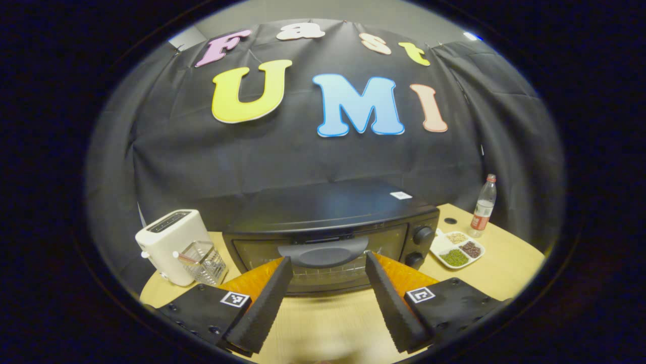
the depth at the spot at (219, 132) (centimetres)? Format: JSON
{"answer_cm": 47.9}
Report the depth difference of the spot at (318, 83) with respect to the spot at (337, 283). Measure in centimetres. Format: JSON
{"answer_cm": 26.4}
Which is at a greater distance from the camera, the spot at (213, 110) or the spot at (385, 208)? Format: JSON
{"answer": "spot at (213, 110)"}
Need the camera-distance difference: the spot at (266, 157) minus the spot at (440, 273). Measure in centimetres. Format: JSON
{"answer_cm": 27.7}
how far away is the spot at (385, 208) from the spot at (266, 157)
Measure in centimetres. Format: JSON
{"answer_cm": 44.2}
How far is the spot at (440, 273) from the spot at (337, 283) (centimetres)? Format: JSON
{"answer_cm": 26.7}
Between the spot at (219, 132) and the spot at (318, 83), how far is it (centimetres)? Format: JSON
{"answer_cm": 43.3}
